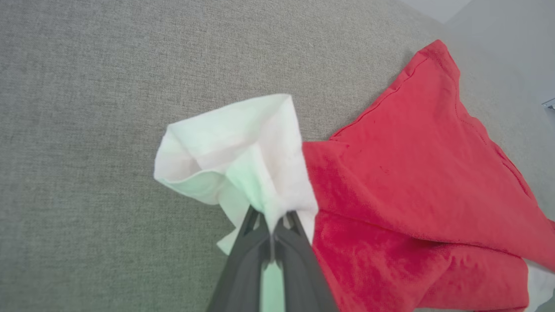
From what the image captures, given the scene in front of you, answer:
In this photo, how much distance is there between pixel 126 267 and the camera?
0.408 ft

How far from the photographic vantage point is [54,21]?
147 mm

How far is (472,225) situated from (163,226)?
0.746 ft

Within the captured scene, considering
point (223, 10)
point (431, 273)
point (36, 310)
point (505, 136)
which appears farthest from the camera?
point (505, 136)

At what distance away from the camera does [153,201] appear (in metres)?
0.14

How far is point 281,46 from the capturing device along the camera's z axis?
20.5 centimetres

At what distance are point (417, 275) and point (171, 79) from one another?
0.20 meters

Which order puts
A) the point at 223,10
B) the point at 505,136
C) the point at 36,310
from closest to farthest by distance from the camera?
the point at 36,310
the point at 223,10
the point at 505,136

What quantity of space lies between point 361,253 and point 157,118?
6.07 inches

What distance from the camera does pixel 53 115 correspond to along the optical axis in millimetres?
127

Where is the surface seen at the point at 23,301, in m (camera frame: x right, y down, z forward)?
(-0.120, 0.069, 0.105)

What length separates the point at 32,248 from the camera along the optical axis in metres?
0.11

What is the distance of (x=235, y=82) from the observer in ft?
0.58

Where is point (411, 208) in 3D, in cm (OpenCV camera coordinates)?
(10.2, 4.0, 18.5)

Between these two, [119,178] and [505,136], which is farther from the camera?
[505,136]

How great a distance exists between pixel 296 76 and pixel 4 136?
18.4cm

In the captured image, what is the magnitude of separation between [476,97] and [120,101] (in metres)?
0.36

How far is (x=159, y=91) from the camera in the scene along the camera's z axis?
0.505ft

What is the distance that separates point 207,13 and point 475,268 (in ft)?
0.92

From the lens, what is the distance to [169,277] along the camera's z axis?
13.0 cm

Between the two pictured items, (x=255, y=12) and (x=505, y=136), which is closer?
(x=255, y=12)

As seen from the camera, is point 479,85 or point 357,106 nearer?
point 357,106

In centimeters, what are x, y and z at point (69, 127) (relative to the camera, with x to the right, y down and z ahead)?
(-11.4, -1.6, 12.8)
